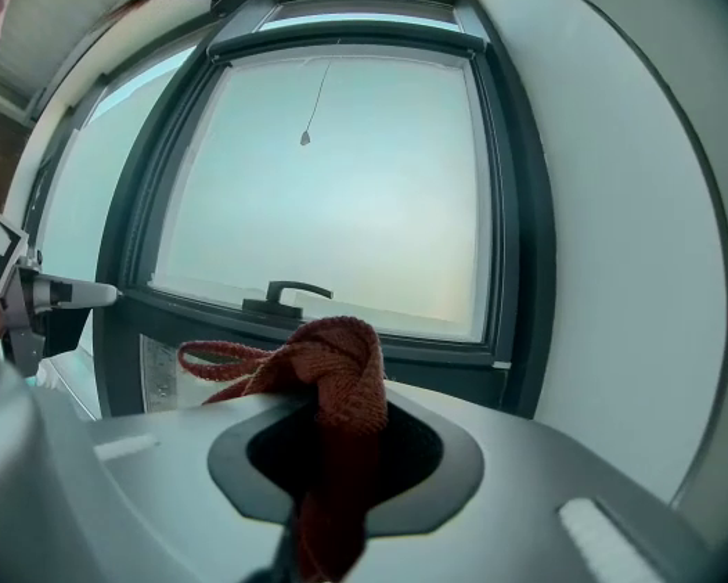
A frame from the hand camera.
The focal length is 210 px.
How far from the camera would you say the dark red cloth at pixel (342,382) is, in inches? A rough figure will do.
Approximately 3 inches.

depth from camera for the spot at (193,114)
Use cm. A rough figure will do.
Approximately 37 centimeters.

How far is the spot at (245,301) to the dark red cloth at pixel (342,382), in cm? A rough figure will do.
Approximately 35 centimeters.

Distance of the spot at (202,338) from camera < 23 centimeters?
No.

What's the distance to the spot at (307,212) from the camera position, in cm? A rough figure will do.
Approximately 40 centimeters.

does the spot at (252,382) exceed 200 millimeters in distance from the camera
No.

